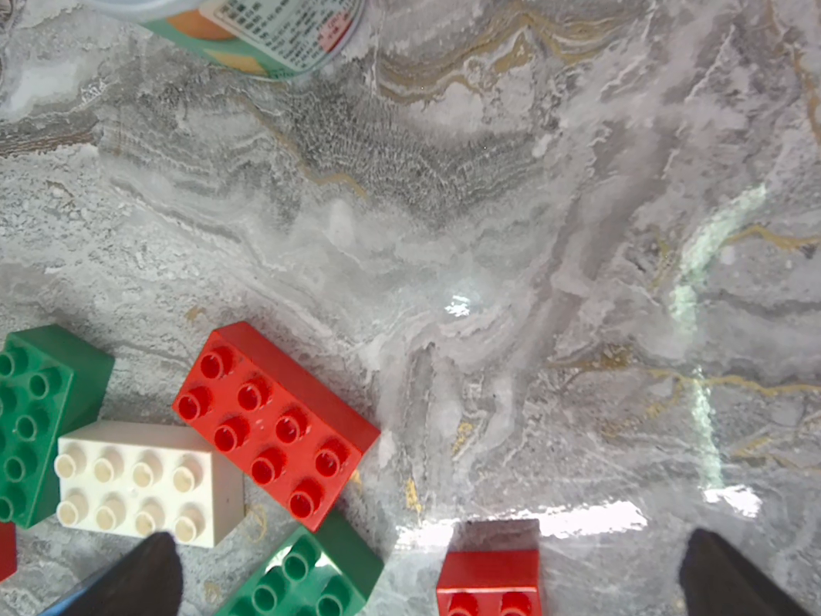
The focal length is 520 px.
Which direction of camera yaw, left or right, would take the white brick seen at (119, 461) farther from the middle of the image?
right
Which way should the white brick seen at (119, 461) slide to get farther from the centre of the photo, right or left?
left
